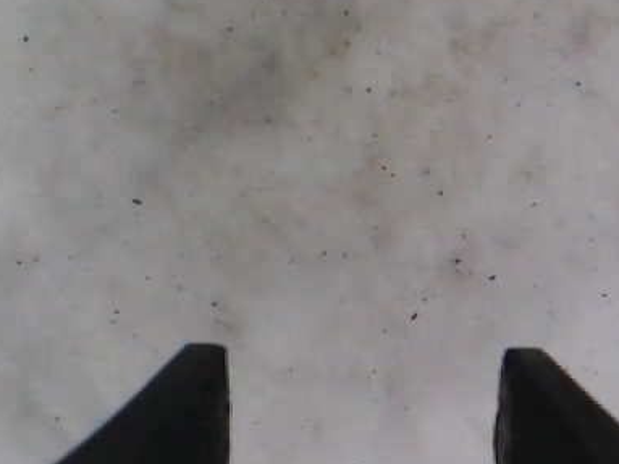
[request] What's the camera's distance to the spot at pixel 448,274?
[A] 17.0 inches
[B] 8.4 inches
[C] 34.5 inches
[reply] [B]
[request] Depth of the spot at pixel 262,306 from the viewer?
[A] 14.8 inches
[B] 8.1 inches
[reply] [B]
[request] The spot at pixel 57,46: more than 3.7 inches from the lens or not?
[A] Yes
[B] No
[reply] [A]
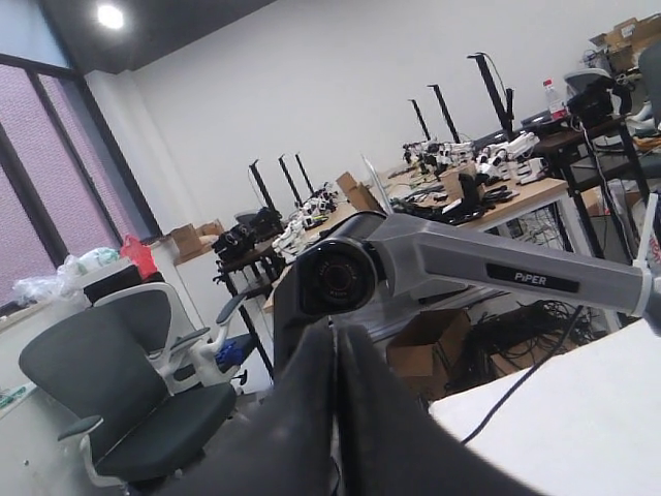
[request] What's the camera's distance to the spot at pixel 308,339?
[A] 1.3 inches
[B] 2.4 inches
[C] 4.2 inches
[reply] [C]
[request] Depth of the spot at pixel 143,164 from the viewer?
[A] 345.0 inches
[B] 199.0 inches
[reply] [B]
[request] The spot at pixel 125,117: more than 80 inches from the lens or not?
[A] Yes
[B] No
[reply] [A]
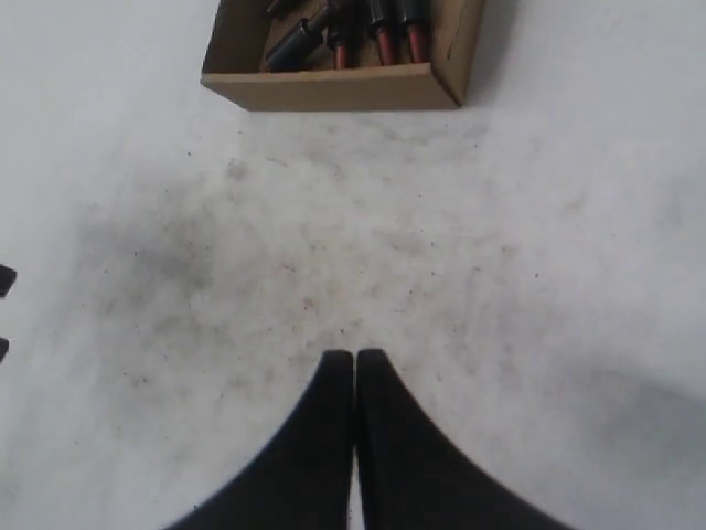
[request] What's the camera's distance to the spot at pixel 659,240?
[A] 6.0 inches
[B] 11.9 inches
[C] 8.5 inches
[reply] [C]
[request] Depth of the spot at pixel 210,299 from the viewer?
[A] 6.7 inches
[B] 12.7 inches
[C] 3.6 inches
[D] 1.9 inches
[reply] [B]
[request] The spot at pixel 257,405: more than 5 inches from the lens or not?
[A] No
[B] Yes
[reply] [B]
